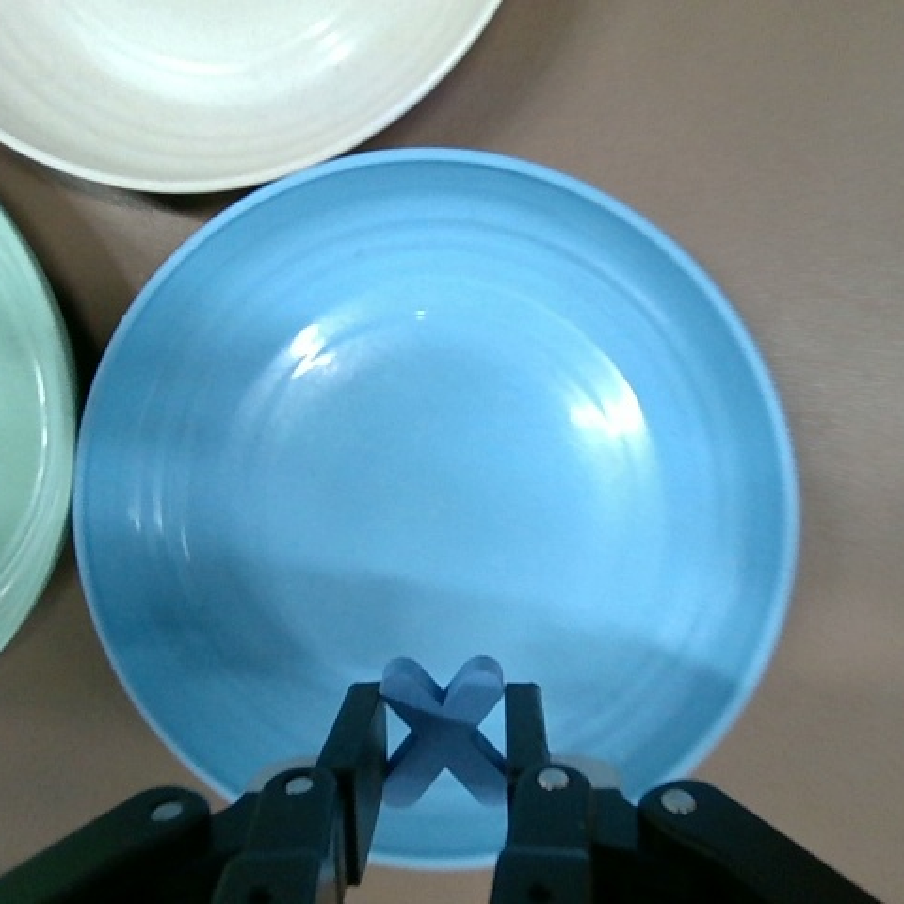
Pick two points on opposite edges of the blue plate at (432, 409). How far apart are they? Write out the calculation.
Actual span ≈ 19.4 cm
Edges: (77, 473), (791, 470)
Apparent span = √((791 − 77)² + (473 − 470)²) = 714 px
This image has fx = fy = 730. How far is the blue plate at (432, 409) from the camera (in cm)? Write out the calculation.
Distance = focal length × actual span ÷ apparent span = 730 × 19.4 ÷ 714 = 19.8 cm
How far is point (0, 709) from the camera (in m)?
0.242
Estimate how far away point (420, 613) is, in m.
0.224
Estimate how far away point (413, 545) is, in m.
0.223
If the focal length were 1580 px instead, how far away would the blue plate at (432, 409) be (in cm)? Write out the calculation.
Distance = focal length × actual span ÷ apparent span = 1580 × 19.4 ÷ 714 = 42.9 cm
